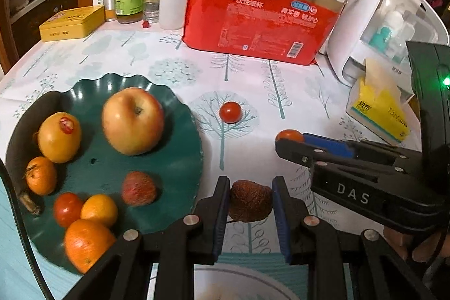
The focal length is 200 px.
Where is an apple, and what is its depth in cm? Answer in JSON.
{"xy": [133, 121], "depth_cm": 15.5}
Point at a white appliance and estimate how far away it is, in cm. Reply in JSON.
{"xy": [385, 25], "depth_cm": 35.6}
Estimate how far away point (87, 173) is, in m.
0.154
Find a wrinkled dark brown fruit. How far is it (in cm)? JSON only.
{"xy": [249, 201], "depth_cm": 11.1}
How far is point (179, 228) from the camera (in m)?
0.069
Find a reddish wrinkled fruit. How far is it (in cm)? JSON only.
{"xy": [138, 188], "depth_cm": 14.5}
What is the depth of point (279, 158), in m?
0.241
